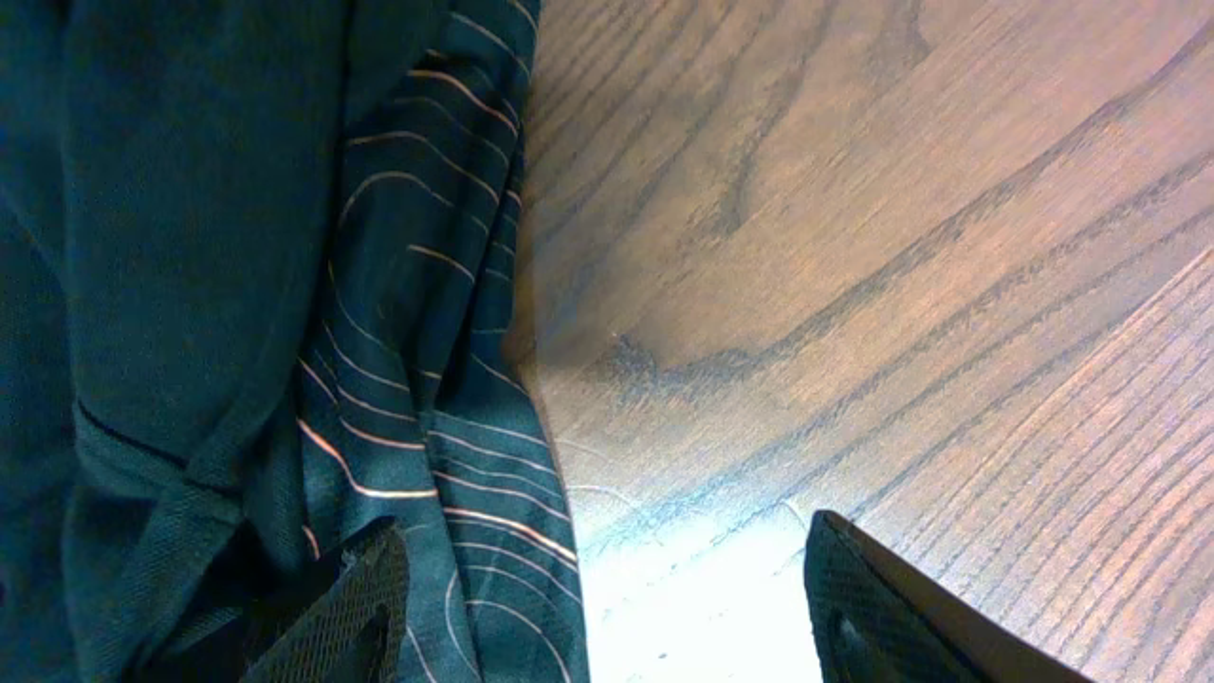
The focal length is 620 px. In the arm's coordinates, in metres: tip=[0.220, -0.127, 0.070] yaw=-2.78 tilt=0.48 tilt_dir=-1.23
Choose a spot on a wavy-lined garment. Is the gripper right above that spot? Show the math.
Wavy-lined garment: at (420, 382)
Spot straight below the gripper: (599, 475)
Offset right in the picture ≈ -0.049 m
Offset up in the picture ≈ 0.027 m
Picture right, in the arm's axes = (cos(yaw), sin(yaw)) = (cos(-2.78), sin(-2.78)) = (-0.935, -0.354)
Picture up, in the arm's axes = (-sin(yaw), cos(yaw)) = (0.354, -0.935)
Move = offset right · picture right + offset up · picture up = -0.049 · (-0.935, -0.354) + 0.027 · (0.354, -0.935) = (0.055, -0.008) m
New position = tip + move = (0.220, -0.127) + (0.055, -0.008) = (0.275, -0.135) m
Length of the move = √(0.055² + (-0.008)²) = 0.056 m
Lined up (within 0.02 m)? 0.056 ≥ 0.02, so no
